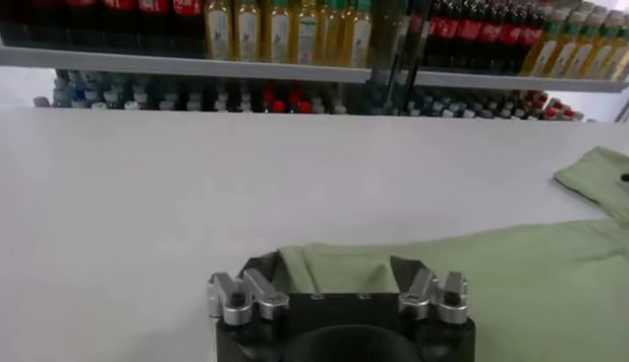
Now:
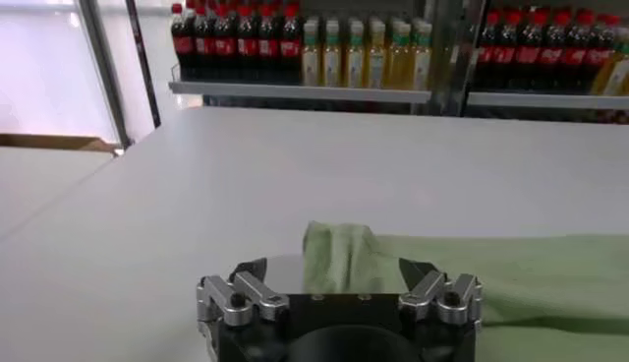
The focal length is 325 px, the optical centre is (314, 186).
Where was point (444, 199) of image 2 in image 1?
[527, 310]
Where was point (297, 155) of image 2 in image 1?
[243, 230]
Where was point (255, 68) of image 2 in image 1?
[134, 31]
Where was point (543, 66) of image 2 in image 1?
[484, 43]
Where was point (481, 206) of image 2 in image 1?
[583, 317]
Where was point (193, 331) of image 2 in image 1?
out of view
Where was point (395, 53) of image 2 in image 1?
[330, 19]
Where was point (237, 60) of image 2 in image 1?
[104, 17]
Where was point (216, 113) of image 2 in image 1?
[65, 127]
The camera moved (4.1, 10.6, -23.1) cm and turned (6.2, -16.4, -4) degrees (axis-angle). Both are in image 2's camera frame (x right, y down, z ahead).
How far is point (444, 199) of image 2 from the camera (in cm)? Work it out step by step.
In image 1: (527, 310)
Lens distortion: small
With the camera's turn undone = (527, 310) rotated by (-6.2, 16.4, 4) degrees = (703, 422)
Disparity in x = 703 − 444 = 259 px
Pixels from centre = 703 − 314 = 389 px
Depth = (focal length × move right − pixels from centre × move ahead) ÷ disparity = (325 × 4.1 − 389 × (-23.1)) ÷ 259 = (1332.5 − (-8985.9)) ÷ 259 = 10318.4 ÷ 259 = 39.8 cm
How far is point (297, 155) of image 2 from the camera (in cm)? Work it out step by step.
In image 1: (243, 230)
Lens distortion: small
With the camera's turn undone = (243, 230) rotated by (-6.2, 16.4, 4) degrees = (333, 263)
Disparity in y = 263 − 155 = 108 px
Pixels from centre = 263 − 186 = 77 px
Depth = (focal length × move down − pixels from centre × move ahead) ÷ disparity = (325 × 10.6 − 77 × (-23.1)) ÷ 108 = (3445 − (-1778.7)) ÷ 108 = 5223.7 ÷ 108 = 48.4 cm
